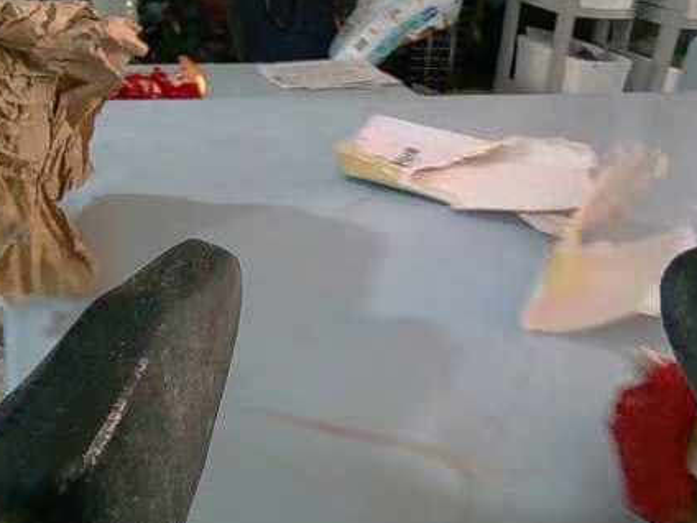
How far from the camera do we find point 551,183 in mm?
384

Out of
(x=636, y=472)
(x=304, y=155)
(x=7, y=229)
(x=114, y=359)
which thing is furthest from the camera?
(x=304, y=155)

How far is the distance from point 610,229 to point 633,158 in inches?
1.44

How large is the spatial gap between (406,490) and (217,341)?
0.124m

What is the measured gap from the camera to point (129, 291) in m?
0.083

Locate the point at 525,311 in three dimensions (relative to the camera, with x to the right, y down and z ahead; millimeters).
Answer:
(75, 21, 282)

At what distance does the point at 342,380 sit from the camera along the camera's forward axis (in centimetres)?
23.7

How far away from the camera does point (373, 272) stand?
300 mm

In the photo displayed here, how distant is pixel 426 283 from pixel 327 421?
0.096 meters

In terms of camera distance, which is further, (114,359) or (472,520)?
(472,520)

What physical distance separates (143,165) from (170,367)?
1.070ft

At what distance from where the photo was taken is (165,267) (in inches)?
3.56

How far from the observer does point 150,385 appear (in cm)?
7.0

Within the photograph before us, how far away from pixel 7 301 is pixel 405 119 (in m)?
0.329

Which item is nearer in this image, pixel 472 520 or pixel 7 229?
pixel 472 520

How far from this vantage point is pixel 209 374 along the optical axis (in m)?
0.089

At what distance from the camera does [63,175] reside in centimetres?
24.4

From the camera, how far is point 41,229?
241 mm

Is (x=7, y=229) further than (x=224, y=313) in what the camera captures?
Yes

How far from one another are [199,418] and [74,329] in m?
0.019

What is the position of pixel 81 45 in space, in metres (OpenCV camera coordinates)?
(-0.092, -0.075, 0.233)

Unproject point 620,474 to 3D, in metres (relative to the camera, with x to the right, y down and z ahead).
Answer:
(0.085, 0.067, 0.208)

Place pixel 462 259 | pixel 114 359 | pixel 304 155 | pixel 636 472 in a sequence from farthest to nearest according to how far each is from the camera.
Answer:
pixel 304 155
pixel 462 259
pixel 636 472
pixel 114 359
